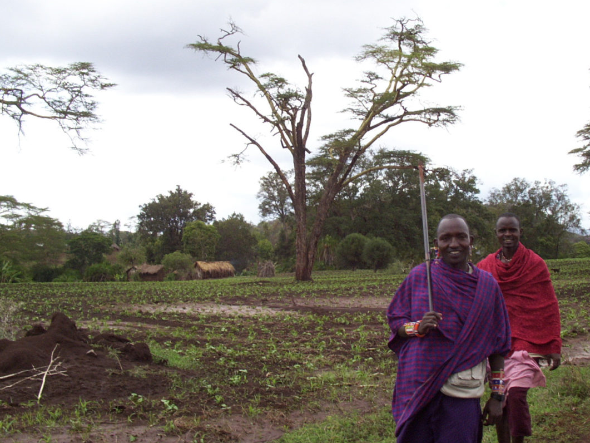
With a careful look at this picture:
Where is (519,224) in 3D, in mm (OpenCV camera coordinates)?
(1655, 19, 4262)

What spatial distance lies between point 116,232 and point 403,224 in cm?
3877

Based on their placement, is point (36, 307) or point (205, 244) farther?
point (205, 244)

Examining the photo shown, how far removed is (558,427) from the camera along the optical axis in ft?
15.0

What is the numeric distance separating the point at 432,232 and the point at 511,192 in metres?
19.3

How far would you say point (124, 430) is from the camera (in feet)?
14.9

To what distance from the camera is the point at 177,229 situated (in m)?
51.1

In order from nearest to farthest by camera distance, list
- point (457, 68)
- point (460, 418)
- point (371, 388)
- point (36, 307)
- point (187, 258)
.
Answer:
point (460, 418), point (371, 388), point (36, 307), point (457, 68), point (187, 258)

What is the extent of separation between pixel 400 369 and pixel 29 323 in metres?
9.32

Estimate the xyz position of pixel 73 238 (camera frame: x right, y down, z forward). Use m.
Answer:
(-15.64, 1.20, 40.18)

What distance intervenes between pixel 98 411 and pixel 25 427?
0.63 meters

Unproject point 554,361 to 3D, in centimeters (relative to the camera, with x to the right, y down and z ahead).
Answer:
(178, 96, 397)

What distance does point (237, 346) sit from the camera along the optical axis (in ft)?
26.9

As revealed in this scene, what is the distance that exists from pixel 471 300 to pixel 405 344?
413mm

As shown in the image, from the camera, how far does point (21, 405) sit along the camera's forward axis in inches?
193

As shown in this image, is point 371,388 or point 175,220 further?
point 175,220

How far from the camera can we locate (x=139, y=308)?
13.8 meters

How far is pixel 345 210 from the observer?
4309 cm

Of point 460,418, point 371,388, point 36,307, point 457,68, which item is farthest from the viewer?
point 457,68

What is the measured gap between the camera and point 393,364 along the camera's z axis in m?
7.11

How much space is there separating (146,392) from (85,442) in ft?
4.37

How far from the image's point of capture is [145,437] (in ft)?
14.6
